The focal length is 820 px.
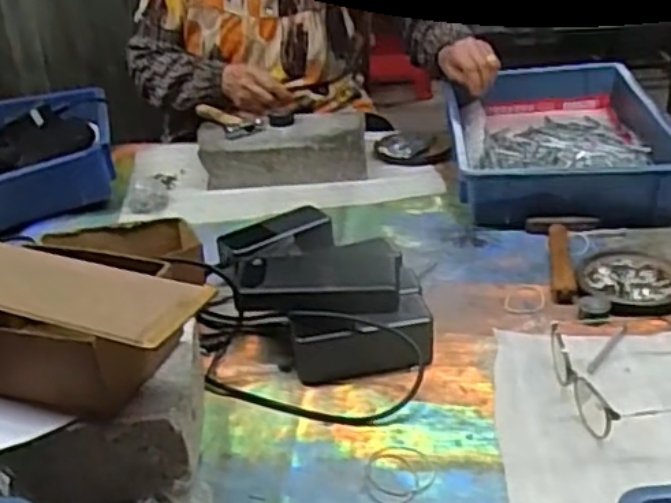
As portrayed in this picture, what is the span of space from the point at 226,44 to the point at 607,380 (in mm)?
833

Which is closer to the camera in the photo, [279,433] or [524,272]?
[279,433]

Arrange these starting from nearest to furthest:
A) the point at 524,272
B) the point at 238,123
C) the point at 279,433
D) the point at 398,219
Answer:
1. the point at 279,433
2. the point at 524,272
3. the point at 398,219
4. the point at 238,123

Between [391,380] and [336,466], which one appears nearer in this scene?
[336,466]

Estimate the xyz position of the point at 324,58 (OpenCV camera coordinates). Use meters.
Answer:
(-0.017, -0.312, 1.319)

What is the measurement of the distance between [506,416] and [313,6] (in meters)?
0.82

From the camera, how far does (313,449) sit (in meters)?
0.67

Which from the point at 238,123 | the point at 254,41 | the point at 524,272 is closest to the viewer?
the point at 524,272

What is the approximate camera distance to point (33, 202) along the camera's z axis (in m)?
1.00

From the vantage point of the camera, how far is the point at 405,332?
0.73 m

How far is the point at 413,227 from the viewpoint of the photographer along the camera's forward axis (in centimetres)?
95.9

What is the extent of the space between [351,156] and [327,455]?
0.50m

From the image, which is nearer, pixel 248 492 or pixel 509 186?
pixel 248 492

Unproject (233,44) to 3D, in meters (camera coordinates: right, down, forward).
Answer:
(-0.161, -0.325, 1.288)

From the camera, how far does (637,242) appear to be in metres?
0.91

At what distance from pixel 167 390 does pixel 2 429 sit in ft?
0.39

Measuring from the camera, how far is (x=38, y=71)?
164.6cm

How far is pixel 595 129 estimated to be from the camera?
3.757 ft

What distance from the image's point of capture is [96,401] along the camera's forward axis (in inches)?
23.64

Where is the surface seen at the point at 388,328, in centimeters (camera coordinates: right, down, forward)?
(4.7, 6.7, 71.1)

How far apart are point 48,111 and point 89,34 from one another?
20.23 inches

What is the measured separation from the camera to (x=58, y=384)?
602 mm

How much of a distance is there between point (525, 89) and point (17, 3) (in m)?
0.98
